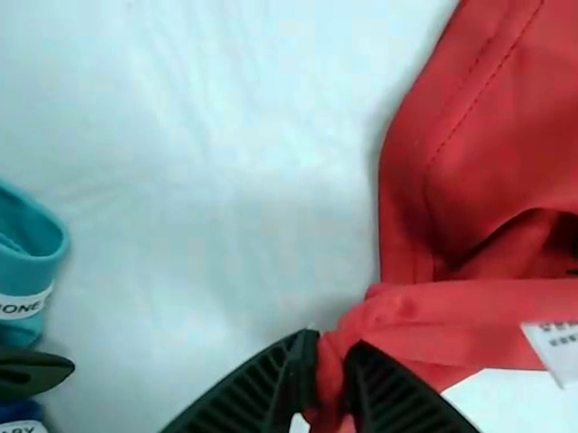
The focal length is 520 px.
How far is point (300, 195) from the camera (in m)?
0.156
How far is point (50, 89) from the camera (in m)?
0.149
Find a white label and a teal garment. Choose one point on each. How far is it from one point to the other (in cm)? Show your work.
White label: pixel (17, 305), depth ≈ 15.3 cm
Teal garment: pixel (27, 239), depth ≈ 16.0 cm
Difference in the image plane ≈ 2.0 cm
Depth difference = 16.0 - 15.3 = 0.7 cm
Straight-line distance = √(difference in the image plane² + depth difference²) = √(2.0² + 0.7²) = 2.1 cm
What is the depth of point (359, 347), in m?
0.128
